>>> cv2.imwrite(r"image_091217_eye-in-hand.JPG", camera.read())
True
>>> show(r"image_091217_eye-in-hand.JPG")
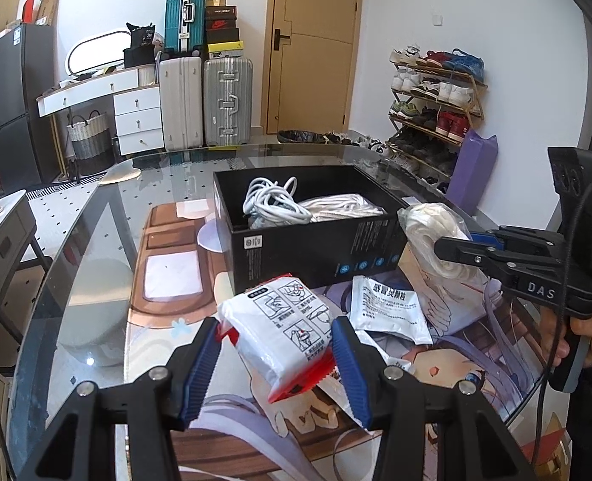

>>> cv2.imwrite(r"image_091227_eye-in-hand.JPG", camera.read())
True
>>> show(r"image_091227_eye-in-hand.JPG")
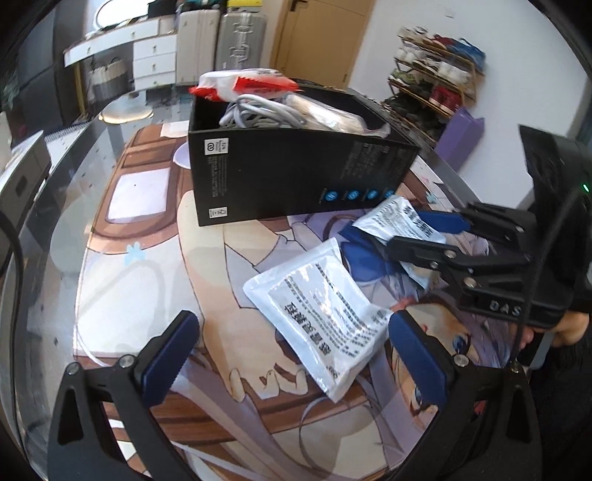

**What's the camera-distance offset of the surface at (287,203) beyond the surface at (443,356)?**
The surface at (287,203) is farther by 0.3 feet.

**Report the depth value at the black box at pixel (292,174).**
Close to 0.5 feet.

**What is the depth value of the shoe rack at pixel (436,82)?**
Close to 3.5 feet.

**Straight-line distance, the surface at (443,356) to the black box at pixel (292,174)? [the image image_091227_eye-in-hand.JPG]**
approx 0.4 feet

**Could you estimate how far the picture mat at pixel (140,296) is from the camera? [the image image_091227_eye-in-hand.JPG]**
I'd say 0.4 feet.

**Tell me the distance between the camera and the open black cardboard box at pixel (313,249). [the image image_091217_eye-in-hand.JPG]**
I'd say 0.7 feet.

